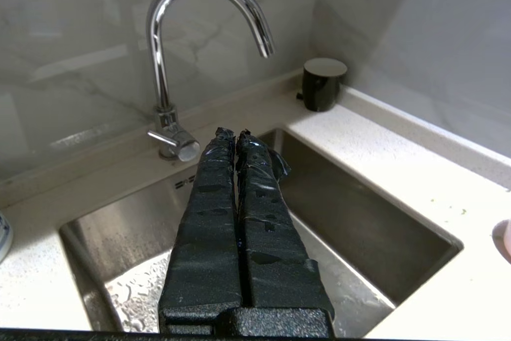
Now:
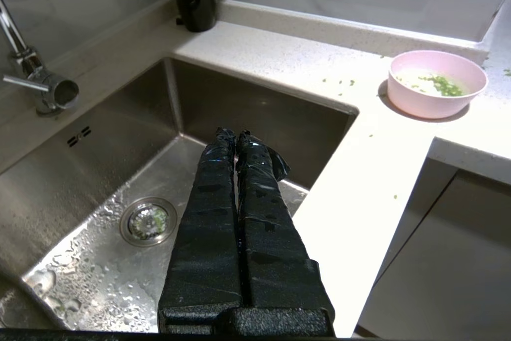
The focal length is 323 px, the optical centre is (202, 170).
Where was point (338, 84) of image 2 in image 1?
[446, 209]
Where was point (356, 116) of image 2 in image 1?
[459, 250]
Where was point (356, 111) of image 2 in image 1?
[461, 245]
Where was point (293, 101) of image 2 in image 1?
[393, 210]
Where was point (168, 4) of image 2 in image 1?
[295, 78]
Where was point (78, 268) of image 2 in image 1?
[150, 293]
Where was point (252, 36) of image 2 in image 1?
[367, 130]
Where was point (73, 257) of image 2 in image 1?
[149, 281]
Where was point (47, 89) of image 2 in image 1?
[175, 144]
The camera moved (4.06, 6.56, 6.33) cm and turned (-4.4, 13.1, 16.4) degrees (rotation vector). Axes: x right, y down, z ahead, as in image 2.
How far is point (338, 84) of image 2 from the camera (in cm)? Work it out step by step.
Match in image 1: (446, 209)
Lens distortion: small
Without the rotation = (446, 209) rotated by (4.4, -13.1, -16.4) degrees = (344, 129)
Shift in y = 129 - 84 = 45 px
Pixels from centre = 129 - 170 = -41 px
Depth = (focal length * move down - pixels from centre * move ahead) / shift = (323 * 6.56 - (-41) * 6.33) / 45 = (2118.88 - (-259.53)) / 45 = 2378.41 / 45 = 52.9 cm
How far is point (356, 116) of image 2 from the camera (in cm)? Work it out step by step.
Match in image 1: (459, 250)
Lens distortion: small
Without the rotation = (459, 250) rotated by (4.4, -13.1, -16.4) degrees = (361, 160)
Shift in y = 160 - 116 = 44 px
Pixels from centre = 160 - 170 = -10 px
Depth = (focal length * move down - pixels from centre * move ahead) / shift = (323 * 6.56 - (-10) * 6.33) / 44 = (2118.88 - (-63.3)) / 44 = 2182.18 / 44 = 49.6 cm
